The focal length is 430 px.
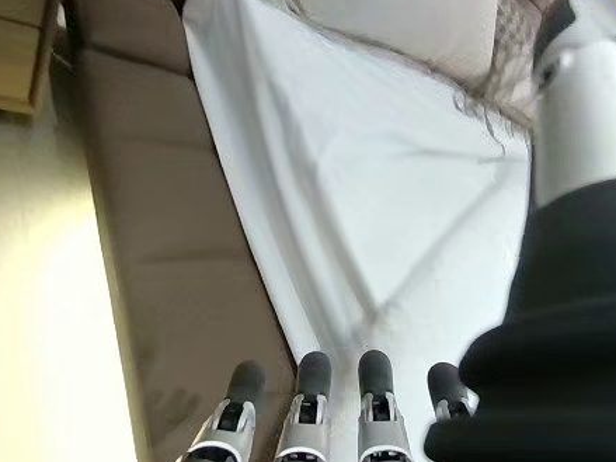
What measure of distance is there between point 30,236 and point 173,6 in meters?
0.505

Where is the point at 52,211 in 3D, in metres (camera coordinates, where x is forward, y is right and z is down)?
(0.696, -0.393, -0.029)

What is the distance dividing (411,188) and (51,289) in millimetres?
535

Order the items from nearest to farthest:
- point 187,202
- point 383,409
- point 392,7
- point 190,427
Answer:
1. point 383,409
2. point 190,427
3. point 187,202
4. point 392,7

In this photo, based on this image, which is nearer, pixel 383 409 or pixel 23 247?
pixel 383 409

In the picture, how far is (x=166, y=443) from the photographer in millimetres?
428

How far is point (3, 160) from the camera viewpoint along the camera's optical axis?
701 mm

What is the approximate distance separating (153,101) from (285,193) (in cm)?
27.2

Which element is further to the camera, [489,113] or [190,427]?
[489,113]

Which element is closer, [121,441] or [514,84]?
[121,441]

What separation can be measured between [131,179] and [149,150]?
0.198 ft

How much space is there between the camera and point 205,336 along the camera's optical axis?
0.501m

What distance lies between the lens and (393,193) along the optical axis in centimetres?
58.9

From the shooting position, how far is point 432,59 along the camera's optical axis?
943 mm

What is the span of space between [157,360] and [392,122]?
48.5 cm

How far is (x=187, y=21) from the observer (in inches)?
33.30

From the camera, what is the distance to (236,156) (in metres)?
0.661

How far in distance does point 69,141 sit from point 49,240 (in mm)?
200

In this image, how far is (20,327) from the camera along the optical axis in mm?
586

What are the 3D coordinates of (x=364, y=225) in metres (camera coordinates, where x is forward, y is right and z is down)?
(0.526, 0.069, -0.007)

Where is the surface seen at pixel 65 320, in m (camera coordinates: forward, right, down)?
(0.616, -0.337, 0.126)

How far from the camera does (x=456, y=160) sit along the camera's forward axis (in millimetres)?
765

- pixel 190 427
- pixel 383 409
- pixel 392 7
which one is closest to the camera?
pixel 383 409
